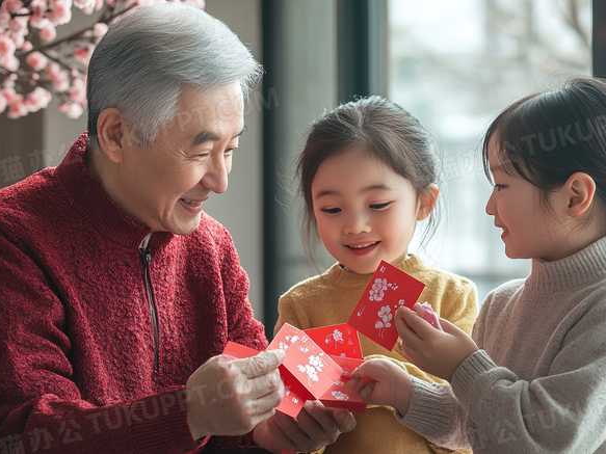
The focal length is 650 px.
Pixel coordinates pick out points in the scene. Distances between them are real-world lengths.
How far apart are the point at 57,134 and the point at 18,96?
17.7 inches

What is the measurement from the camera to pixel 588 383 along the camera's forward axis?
1.04 meters

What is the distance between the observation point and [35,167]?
310 centimetres

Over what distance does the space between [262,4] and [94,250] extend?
7.82ft

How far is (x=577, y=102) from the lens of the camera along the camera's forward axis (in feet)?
4.00

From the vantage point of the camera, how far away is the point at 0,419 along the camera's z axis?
3.89 feet

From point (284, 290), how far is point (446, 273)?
74.1 inches

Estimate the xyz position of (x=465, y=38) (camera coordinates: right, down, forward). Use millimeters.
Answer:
(671, -778, 2678)

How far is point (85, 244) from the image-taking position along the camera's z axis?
4.63ft

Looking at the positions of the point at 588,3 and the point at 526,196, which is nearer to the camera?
the point at 526,196

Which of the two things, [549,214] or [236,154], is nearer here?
[549,214]

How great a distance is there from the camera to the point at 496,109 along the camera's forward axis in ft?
8.63

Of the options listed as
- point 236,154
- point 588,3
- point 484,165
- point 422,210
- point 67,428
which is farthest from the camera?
point 236,154

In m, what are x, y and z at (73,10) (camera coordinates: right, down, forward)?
(-1.06, -1.00, 3.08)

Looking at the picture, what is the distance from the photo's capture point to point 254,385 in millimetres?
1177

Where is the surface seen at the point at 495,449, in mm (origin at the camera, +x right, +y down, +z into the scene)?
(332, 384, 1114)

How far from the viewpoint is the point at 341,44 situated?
2.87m

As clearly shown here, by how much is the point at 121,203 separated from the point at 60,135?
1.80 meters

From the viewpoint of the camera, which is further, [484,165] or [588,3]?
[588,3]

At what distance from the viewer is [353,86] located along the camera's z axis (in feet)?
9.43

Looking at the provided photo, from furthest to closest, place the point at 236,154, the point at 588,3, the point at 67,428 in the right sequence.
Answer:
1. the point at 236,154
2. the point at 588,3
3. the point at 67,428

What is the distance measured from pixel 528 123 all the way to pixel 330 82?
2041 millimetres

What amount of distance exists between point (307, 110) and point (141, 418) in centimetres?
234
